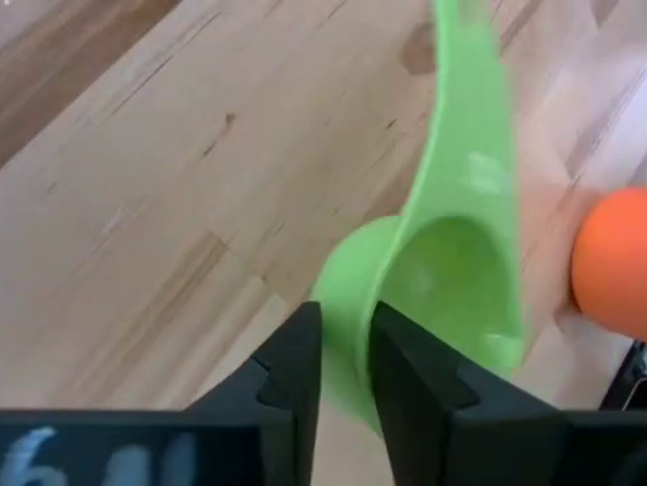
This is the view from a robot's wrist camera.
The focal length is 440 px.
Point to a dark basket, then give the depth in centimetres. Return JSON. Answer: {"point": null, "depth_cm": null}
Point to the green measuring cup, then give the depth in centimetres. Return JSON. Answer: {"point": [441, 292], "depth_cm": 14.3}
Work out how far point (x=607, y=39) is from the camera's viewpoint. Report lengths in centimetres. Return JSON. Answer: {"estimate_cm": 23.1}
